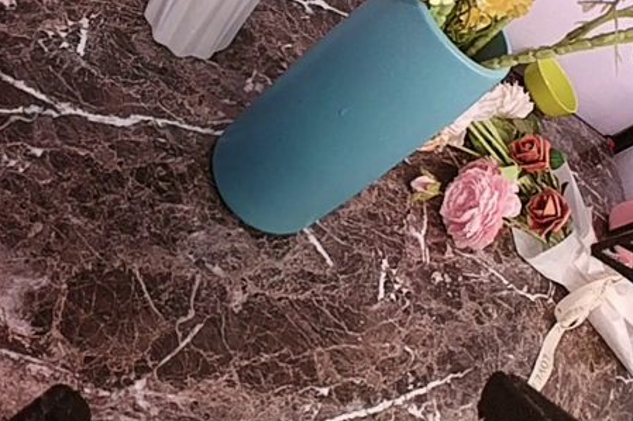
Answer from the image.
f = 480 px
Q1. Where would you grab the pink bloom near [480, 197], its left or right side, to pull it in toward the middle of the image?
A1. Left

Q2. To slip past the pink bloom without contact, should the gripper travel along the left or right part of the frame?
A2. Left

